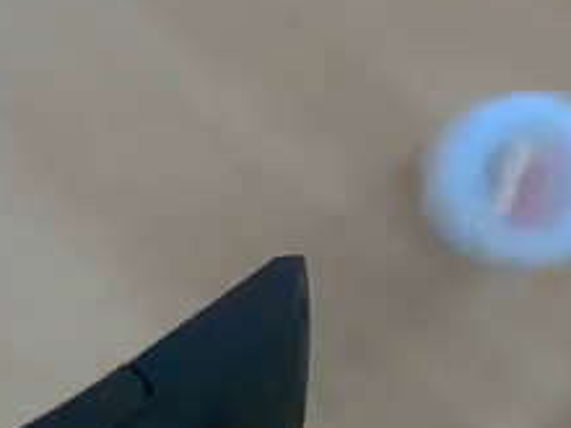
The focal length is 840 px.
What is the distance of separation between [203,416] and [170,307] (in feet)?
0.499

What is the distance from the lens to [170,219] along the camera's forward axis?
0.716 ft

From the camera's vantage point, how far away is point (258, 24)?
21.5cm

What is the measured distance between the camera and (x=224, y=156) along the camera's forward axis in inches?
8.53

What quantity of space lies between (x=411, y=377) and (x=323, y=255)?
0.125 feet

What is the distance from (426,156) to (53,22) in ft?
0.329

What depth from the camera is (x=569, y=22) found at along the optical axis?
20.9cm

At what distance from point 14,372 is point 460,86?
5.21 inches

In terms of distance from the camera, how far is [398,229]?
0.703 ft

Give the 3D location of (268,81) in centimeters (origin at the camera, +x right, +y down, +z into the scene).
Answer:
(-0.4, -3.4, 21.5)

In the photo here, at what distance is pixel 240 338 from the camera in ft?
0.271

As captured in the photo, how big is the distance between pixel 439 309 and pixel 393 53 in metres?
0.067

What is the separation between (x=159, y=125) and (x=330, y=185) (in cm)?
4.6

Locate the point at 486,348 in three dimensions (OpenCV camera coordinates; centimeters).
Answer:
(5.2, 3.4, 21.3)

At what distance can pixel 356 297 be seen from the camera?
216mm

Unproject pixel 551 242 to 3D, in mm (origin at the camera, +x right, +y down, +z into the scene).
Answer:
(69, 7, 211)

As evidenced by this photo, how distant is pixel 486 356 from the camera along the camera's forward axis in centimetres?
21.3

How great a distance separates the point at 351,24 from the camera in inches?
8.39
